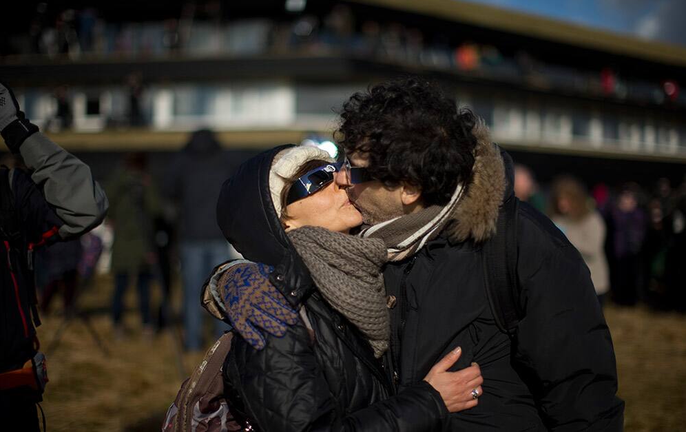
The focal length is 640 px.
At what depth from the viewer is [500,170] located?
2.09m

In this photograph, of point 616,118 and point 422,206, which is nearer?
point 422,206

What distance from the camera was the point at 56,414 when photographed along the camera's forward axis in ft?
17.1

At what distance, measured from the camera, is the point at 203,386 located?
6.81ft

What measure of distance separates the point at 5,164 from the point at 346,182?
5.20ft

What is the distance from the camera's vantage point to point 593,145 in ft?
102

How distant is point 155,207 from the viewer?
7969 mm

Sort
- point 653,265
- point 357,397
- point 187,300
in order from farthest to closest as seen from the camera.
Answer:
point 653,265, point 187,300, point 357,397

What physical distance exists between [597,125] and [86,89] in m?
23.3

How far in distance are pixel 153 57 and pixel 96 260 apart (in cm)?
1846

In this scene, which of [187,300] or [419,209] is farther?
[187,300]

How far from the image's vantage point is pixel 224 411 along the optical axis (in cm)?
210

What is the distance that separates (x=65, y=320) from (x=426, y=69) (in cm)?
1927

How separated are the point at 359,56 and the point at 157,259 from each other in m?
16.5

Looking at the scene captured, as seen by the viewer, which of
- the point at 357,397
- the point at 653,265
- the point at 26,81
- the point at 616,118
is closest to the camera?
the point at 357,397

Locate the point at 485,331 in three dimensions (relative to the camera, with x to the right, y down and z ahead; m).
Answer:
(0.47, 0.38, 2.13)

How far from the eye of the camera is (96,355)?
7.31m

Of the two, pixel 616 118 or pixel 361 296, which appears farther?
pixel 616 118

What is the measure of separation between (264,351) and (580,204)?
6.48m

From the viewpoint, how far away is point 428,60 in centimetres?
2656

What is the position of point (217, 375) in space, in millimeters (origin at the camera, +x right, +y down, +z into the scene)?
(-405, 515, 2078)

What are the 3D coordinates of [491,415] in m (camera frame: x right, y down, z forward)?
(0.49, 0.65, 2.11)

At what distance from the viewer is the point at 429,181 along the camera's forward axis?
6.61 ft
